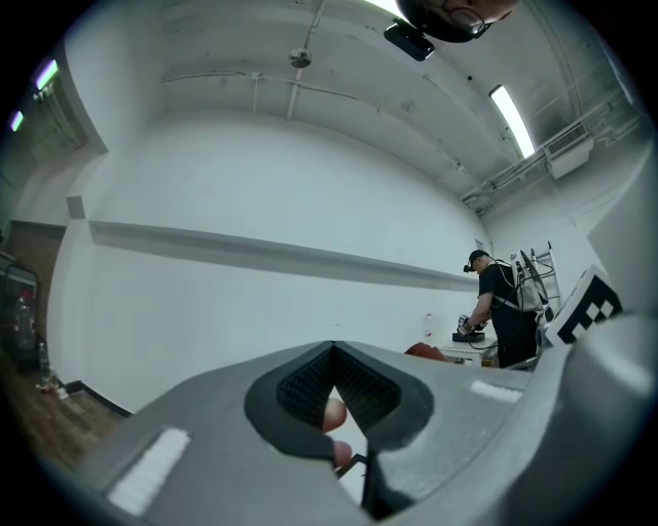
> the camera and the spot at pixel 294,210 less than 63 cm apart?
no
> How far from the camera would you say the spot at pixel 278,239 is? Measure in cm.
approximately 90.4 cm
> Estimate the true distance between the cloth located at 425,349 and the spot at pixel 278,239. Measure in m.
approximately 0.894 m
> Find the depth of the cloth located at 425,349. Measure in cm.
approximately 16.5 cm
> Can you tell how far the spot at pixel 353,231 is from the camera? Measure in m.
approximately 1.116 m
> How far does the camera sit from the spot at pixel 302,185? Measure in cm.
approximately 108.0 cm
